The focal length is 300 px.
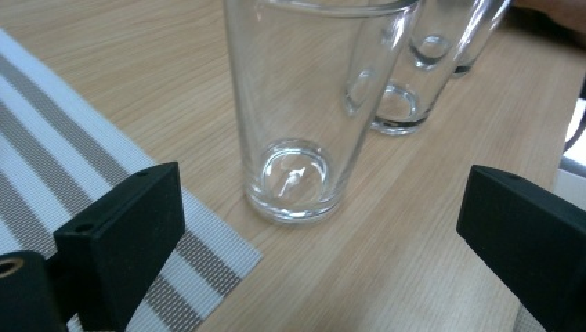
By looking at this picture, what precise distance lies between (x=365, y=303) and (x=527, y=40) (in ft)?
1.101

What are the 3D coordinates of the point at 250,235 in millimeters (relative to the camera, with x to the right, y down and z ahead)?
(-22, 35, 153)

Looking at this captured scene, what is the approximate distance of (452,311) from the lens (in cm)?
13.6

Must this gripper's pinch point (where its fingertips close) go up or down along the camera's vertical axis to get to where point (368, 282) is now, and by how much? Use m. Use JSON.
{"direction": "down", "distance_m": 0.048}

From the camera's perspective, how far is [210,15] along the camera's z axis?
0.298 meters

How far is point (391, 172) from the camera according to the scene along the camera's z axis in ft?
0.609

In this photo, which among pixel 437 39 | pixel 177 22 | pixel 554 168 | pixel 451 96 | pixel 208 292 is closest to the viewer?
pixel 208 292

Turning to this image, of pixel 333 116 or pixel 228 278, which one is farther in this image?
pixel 228 278

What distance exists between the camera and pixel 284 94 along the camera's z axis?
101 mm

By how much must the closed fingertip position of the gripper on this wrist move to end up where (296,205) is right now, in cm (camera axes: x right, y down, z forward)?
(-0.8, 1.2, 3.3)

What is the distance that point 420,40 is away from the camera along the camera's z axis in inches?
6.33

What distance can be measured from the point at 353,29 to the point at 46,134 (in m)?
0.199

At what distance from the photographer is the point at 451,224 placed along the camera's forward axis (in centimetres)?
16.5

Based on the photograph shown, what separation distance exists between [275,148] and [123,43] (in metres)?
0.218

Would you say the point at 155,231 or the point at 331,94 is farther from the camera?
the point at 331,94

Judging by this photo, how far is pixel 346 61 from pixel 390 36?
0.048 feet

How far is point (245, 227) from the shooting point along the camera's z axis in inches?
6.11

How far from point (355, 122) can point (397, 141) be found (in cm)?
10.2

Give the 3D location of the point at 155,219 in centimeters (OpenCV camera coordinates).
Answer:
(-3.5, 1.4, 7.6)

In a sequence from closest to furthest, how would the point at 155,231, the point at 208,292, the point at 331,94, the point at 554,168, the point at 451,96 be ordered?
1. the point at 155,231
2. the point at 331,94
3. the point at 208,292
4. the point at 554,168
5. the point at 451,96

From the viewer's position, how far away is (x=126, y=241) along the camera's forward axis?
2.57 inches

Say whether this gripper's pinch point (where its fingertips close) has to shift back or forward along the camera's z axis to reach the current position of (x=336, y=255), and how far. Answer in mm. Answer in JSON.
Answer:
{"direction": "forward", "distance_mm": 36}

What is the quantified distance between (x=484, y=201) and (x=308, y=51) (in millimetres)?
64

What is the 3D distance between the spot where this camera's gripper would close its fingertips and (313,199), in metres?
0.032

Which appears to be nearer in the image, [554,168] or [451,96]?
[554,168]

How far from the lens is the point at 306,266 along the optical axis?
0.145 metres

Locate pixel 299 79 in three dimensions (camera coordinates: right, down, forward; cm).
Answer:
(0.2, -2.8, 9.5)
